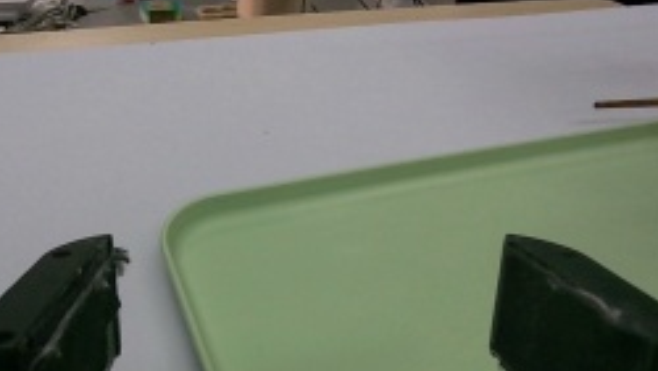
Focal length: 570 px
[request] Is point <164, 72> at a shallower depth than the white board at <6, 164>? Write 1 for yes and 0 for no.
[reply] 0
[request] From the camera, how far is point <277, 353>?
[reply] 8.9 inches
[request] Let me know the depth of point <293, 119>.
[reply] 15.4 inches
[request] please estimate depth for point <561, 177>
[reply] 14.2 inches
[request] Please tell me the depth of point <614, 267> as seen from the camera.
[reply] 11.8 inches
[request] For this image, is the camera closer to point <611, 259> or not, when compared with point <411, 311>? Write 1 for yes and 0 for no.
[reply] 0
